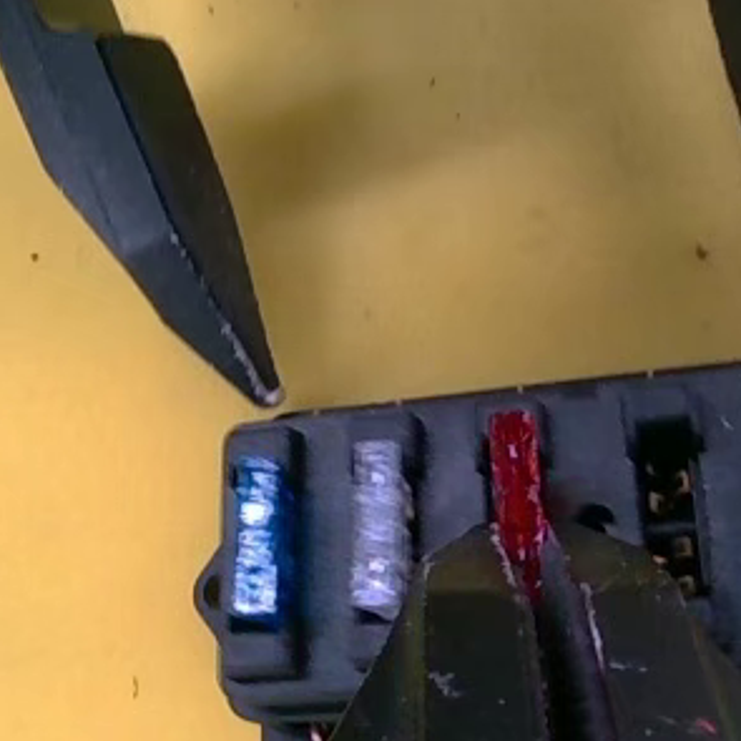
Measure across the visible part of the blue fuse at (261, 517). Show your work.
Real size ≈ 2.0 cm
Endpoints: (258, 624), (264, 458)
Size in pixels = √((264 - 258)² + (624 - 458)²) = 166 px
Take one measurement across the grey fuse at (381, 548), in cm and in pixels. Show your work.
Real size ≈ 2.1 cm
Endpoints: (381, 440), (381, 616)
Size in pixels = 616 - 440 = 176 px
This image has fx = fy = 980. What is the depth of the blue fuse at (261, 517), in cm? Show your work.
Distance from the camera = focal length × real size / size in pixels = 980 × 2.0 / 166 = 11.8 cm
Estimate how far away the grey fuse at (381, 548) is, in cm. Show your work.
Distance from the camera = focal length × real size / size in pixels = 980 × 2.1 / 176 = 11.7 cm
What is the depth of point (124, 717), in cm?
14.4
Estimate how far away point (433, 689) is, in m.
0.069
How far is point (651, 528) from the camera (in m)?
0.116
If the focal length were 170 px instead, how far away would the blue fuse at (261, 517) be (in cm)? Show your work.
Distance from the camera = focal length × real size / size in pixels = 170 × 2.0 / 166 = 2.0 cm
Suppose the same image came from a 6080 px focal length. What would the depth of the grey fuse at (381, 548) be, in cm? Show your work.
Distance from the camera = focal length × real size / size in pixels = 6080 × 2.1 / 176 = 72.5 cm
